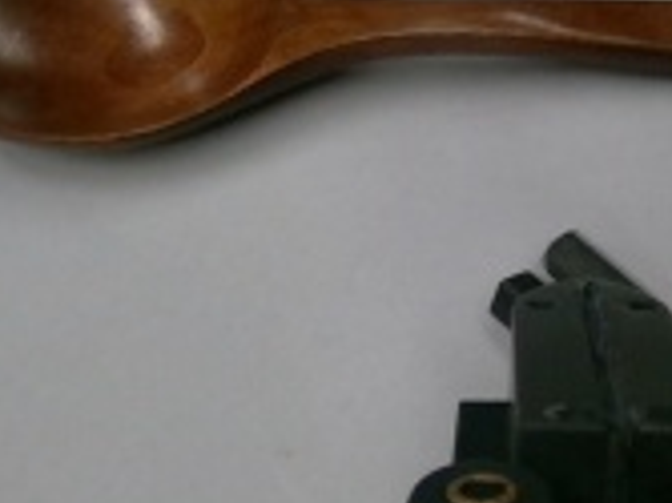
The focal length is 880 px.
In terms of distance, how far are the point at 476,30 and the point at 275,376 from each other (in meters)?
0.059

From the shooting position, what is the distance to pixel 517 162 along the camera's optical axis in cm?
13.1

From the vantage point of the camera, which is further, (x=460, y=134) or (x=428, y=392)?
(x=460, y=134)

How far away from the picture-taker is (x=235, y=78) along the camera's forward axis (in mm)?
138

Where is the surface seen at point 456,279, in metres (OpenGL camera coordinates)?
(0.017, -0.004, -0.123)

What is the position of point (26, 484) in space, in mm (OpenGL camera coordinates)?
(-40, -31, -124)

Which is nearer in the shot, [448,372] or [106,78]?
[448,372]

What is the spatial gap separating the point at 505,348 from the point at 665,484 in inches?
2.09

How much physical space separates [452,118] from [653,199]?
0.035m

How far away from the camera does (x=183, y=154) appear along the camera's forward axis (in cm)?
14.8

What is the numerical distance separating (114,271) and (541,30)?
0.242ft

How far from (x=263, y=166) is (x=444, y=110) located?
0.030 metres

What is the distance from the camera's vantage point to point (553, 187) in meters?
0.127

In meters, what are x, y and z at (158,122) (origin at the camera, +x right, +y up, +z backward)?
(-0.025, 0.019, -0.138)

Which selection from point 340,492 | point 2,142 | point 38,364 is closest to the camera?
point 340,492

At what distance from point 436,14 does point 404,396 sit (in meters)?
0.059

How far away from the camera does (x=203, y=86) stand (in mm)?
139

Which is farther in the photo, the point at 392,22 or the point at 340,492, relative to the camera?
the point at 392,22

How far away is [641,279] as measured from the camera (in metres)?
0.115

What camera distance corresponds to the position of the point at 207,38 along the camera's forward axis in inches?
5.56

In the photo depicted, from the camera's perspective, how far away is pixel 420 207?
13.1 cm

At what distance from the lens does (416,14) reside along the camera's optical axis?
0.444ft

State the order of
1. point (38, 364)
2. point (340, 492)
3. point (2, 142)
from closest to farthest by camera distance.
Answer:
point (340, 492) → point (38, 364) → point (2, 142)
